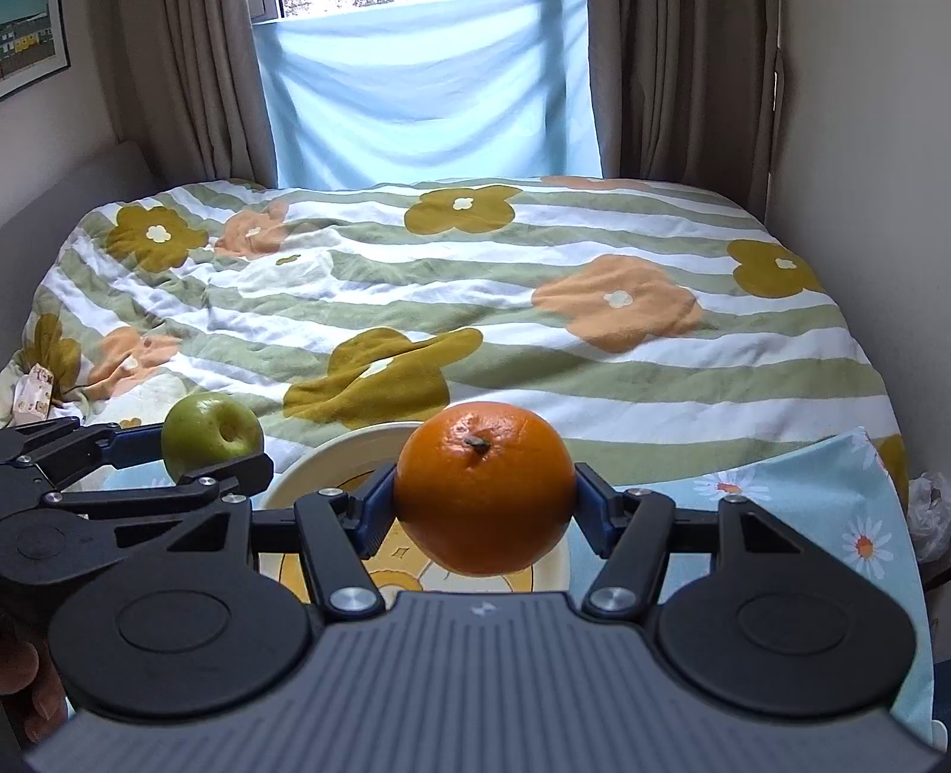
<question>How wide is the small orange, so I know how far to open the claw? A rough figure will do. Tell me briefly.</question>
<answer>Approximately 50 millimeters.</answer>
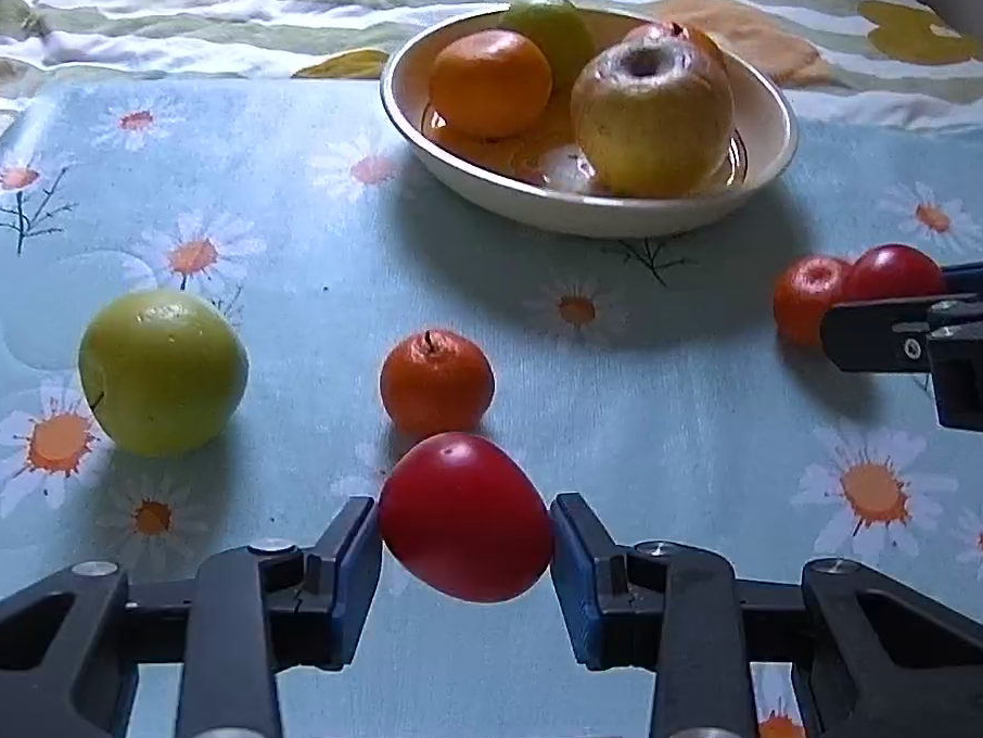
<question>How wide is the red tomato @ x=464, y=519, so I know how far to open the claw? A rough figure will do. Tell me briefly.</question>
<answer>Approximately 33 millimeters.</answer>
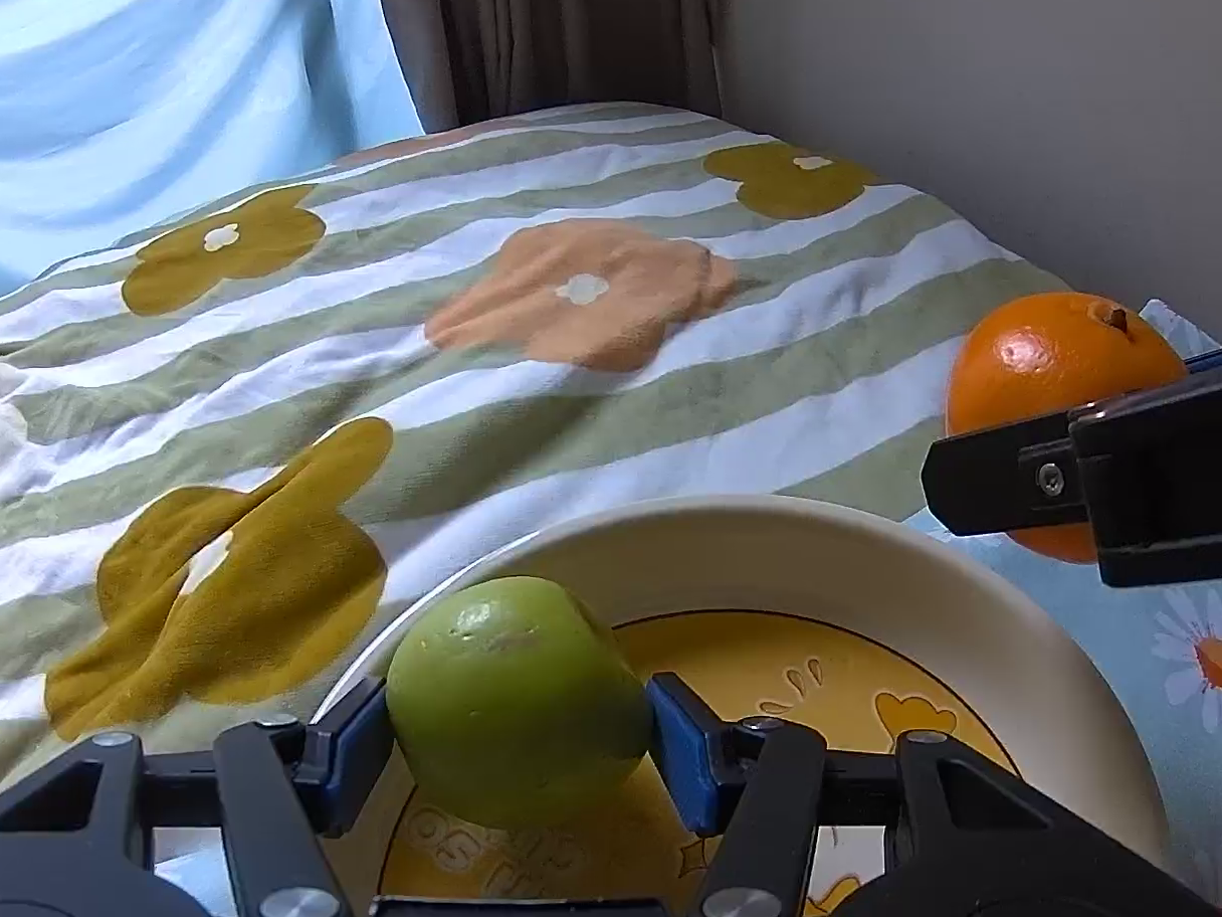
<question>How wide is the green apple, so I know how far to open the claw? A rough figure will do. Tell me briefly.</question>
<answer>Approximately 45 millimeters.</answer>
